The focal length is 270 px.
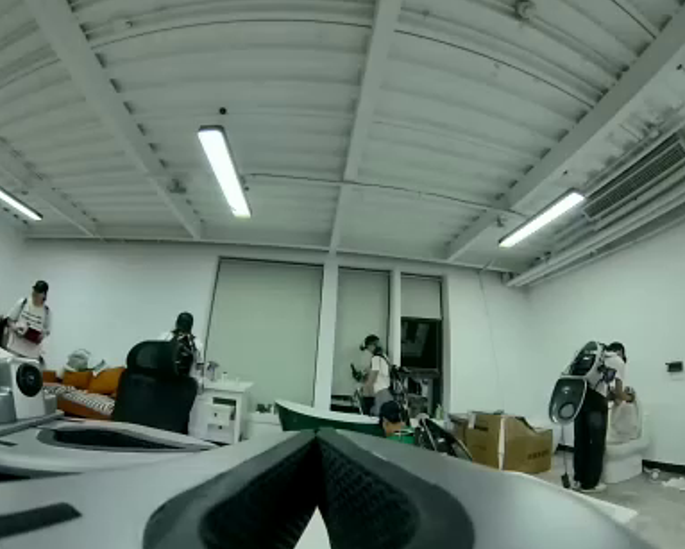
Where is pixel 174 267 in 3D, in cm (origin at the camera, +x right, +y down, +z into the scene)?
(-257.5, -14.9, 371.0)

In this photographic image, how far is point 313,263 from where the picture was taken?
4.040m

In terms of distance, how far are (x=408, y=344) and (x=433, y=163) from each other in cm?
258.7

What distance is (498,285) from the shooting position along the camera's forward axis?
4.271 m

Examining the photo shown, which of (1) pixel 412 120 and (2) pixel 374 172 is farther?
(2) pixel 374 172

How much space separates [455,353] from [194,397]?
3.704 metres

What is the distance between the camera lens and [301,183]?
283.0cm

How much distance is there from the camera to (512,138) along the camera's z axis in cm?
204.7

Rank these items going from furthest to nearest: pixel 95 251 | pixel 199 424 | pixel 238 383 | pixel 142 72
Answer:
pixel 95 251, pixel 238 383, pixel 199 424, pixel 142 72

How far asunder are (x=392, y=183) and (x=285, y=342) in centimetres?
249.5

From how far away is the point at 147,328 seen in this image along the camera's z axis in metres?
3.347

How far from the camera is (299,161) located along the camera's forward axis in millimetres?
2520

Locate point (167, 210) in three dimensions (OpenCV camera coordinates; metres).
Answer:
(-2.396, -0.937, 3.273)

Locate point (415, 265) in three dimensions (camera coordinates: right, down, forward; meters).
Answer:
(1.157, -0.148, 4.231)

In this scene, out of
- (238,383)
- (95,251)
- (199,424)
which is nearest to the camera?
(199,424)

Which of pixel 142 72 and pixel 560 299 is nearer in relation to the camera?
pixel 142 72

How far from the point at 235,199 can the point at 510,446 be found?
372.6cm

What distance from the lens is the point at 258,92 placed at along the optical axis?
1774mm

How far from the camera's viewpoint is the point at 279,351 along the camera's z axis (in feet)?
11.860

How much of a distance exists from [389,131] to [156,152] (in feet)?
7.302

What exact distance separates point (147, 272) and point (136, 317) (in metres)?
0.723

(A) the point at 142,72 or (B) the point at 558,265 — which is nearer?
(A) the point at 142,72

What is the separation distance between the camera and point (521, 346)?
3.921 m
